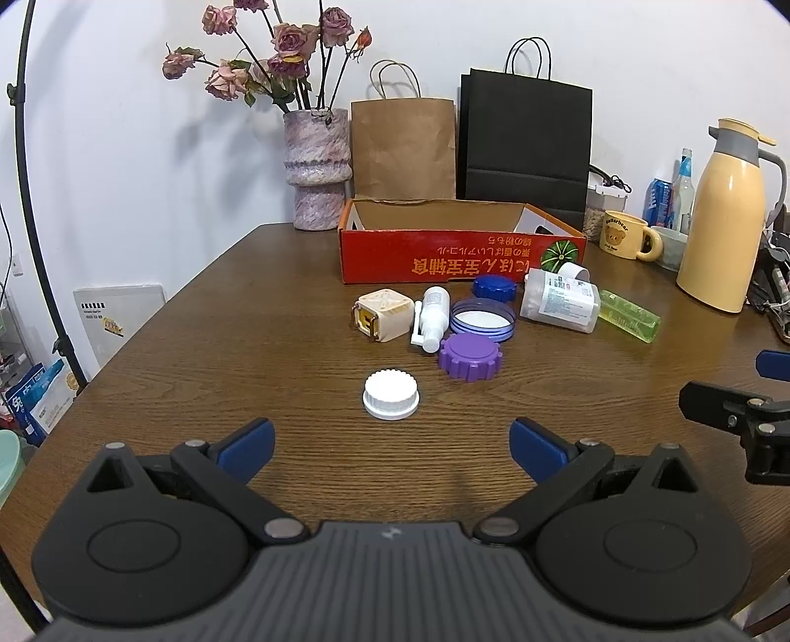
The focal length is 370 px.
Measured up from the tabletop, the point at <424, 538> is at 5 inches.
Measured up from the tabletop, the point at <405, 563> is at 5 inches.
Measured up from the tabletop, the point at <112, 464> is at 5 inches.
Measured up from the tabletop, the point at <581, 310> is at 1 inch.
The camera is 7 inches above the tabletop.
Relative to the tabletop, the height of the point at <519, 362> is 0 inches.
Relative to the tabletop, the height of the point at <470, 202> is 3 inches.
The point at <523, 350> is 0 inches above the tabletop.
